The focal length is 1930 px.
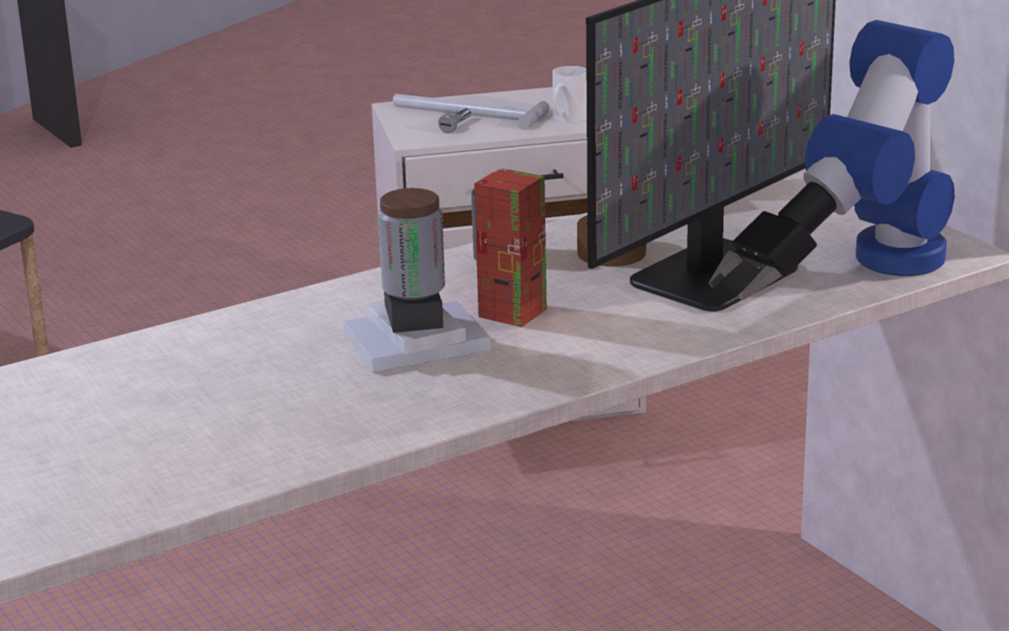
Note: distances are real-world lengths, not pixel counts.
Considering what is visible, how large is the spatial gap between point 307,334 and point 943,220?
94.7 centimetres

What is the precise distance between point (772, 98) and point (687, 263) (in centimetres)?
27.1

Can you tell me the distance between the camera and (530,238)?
8.774 ft

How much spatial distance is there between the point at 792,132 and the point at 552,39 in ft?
12.747

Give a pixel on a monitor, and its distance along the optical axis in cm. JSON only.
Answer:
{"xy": [697, 127], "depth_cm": 271.2}

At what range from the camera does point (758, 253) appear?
8.398 feet

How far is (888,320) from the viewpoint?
329.6 centimetres

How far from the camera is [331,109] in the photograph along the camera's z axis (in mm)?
6073

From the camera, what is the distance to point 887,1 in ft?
10.196

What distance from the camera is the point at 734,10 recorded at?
2703mm

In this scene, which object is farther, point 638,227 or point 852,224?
point 852,224

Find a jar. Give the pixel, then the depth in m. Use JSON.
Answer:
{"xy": [411, 244], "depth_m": 2.564}

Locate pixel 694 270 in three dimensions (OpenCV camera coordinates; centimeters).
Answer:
(27.9, -6.7, 284.0)

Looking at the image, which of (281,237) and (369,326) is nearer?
(369,326)

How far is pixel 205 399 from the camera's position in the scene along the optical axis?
2.528 m

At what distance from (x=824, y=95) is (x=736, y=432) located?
49.80 inches

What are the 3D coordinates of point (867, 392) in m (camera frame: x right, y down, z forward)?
(0.638, 0.135, 3.393)

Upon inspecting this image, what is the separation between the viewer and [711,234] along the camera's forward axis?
2.829 m

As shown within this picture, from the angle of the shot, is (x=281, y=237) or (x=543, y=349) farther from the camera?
(x=281, y=237)
